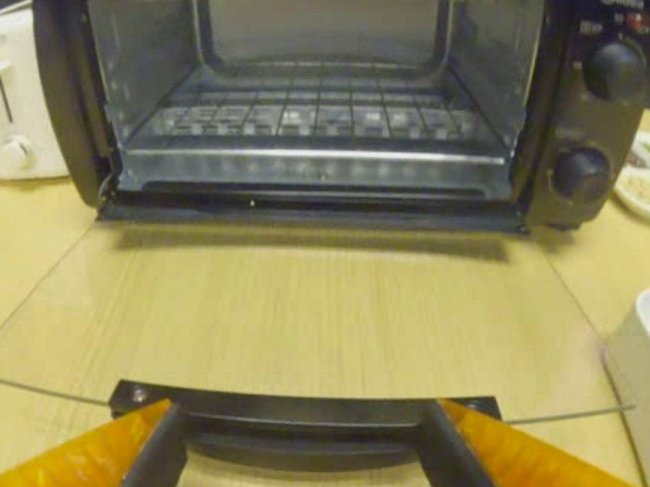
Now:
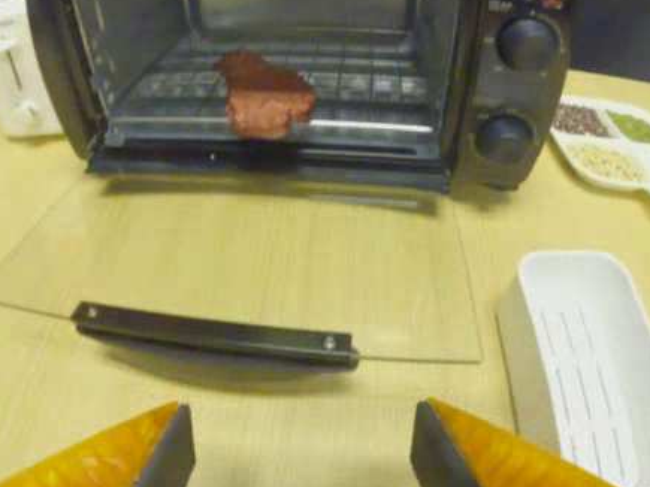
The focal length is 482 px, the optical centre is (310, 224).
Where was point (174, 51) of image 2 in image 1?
[185, 86]
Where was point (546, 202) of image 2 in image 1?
[607, 240]
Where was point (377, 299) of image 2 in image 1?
[474, 361]
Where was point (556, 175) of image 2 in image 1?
[612, 211]
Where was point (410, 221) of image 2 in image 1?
[481, 269]
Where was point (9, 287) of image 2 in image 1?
[13, 360]
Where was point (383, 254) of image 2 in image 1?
[465, 309]
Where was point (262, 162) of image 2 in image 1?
[307, 208]
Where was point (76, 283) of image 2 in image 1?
[98, 354]
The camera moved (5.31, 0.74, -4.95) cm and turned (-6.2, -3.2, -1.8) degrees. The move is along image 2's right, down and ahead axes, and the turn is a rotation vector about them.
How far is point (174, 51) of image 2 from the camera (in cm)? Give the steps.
Same point in image 1: (185, 86)
Lens distortion: too large to triangulate
Estimated depth ≈ 43.9 cm
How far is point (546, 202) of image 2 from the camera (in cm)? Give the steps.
Same point in image 1: (607, 240)
Lens distortion: too large to triangulate
Estimated depth ≈ 34.2 cm
